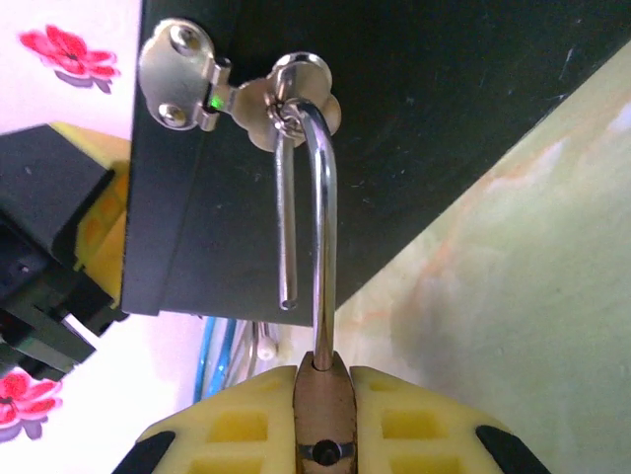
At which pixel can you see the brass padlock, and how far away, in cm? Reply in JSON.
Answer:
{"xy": [324, 416], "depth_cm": 7.1}

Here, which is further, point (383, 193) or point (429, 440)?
point (383, 193)

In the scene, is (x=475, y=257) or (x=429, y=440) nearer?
(x=429, y=440)

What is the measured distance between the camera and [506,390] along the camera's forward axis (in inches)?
3.32

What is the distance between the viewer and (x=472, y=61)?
0.245 ft

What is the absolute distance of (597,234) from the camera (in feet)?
0.238

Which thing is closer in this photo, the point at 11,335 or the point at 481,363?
the point at 481,363

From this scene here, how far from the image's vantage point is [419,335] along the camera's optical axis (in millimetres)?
115

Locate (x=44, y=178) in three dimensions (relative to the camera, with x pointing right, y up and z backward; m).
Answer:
(-0.097, 0.021, -0.135)

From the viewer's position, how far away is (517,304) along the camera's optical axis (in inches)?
3.38

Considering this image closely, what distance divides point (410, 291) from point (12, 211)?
13.4 centimetres

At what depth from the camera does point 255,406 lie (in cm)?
7.2

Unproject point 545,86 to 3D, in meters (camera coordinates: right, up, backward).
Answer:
(0.048, 0.032, -0.081)

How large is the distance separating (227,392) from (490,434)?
0.162 feet

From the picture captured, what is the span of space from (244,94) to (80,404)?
587 mm

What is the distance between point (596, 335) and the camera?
0.070 meters

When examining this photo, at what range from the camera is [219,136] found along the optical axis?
0.282 ft

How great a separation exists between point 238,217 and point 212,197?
0.010m
